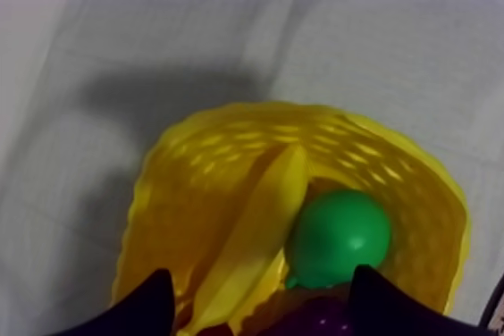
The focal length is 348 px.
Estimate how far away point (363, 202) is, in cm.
23.2
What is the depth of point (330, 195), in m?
0.24
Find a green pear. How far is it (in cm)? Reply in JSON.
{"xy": [339, 237], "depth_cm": 22.3}
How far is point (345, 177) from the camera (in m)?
0.24
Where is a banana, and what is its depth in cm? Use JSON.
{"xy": [254, 232], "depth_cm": 23.8}
